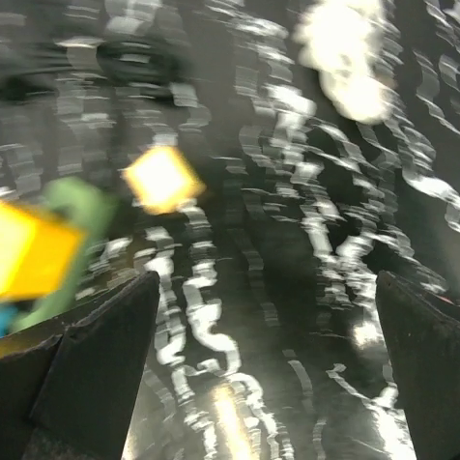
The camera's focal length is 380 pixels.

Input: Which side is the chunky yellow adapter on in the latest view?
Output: left
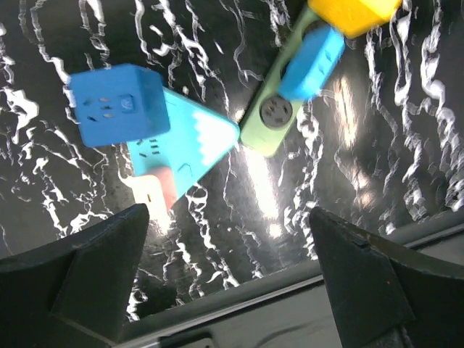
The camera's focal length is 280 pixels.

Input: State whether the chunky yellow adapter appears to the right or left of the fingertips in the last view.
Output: right
